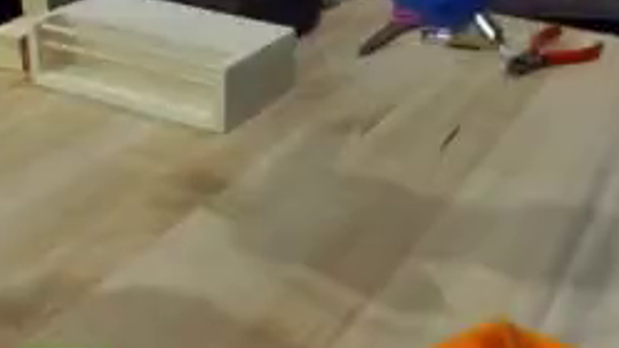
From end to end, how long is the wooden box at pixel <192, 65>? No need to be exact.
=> 208 millimetres
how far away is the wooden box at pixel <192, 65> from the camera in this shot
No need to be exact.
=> 682 millimetres
